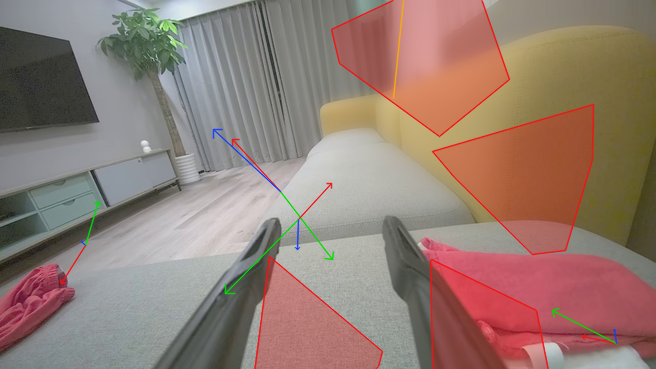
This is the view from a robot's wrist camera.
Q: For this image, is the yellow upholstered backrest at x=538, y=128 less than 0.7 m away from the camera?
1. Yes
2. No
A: 1
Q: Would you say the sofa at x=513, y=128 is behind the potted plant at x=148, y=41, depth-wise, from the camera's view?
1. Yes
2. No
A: 2
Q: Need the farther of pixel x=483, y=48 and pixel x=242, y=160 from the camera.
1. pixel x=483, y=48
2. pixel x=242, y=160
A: 2
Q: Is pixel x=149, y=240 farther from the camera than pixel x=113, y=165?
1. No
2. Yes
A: 1
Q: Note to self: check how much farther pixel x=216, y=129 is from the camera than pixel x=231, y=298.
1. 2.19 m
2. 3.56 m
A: 2
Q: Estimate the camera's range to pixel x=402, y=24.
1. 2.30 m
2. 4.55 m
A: 1
